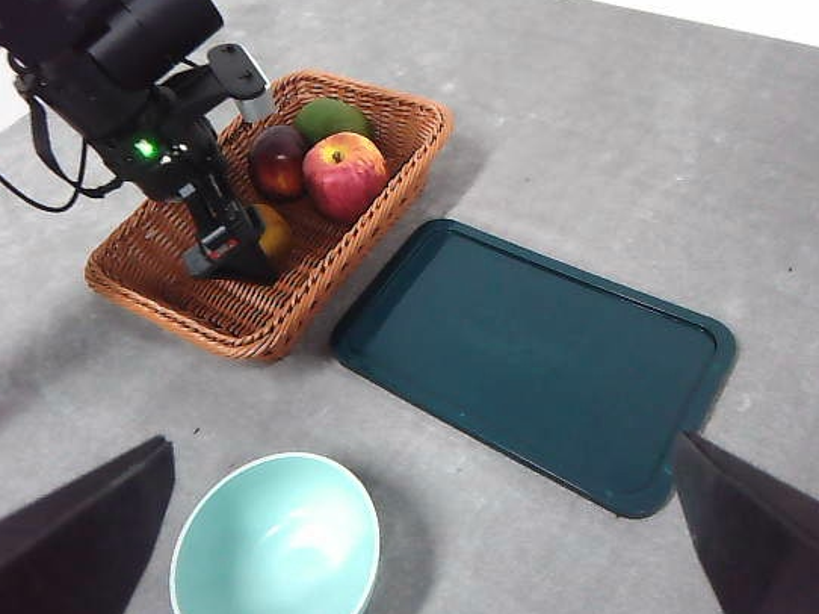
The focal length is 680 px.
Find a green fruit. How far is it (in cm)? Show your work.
Location: (328, 117)
Endpoints: (293, 124), (362, 116)
Size in pixels = sqrt((362 - 293)**2 + (124 - 116)**2) = 69 px
Real size ~ 6.3 cm
Distance = focal length * real size / size in pixels = 680 * 6.3 / 69 = 62.1 cm
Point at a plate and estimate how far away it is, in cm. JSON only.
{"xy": [532, 357], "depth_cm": 49.8}
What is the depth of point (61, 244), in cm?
64.9
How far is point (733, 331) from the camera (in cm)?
49.1
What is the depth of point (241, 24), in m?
0.850
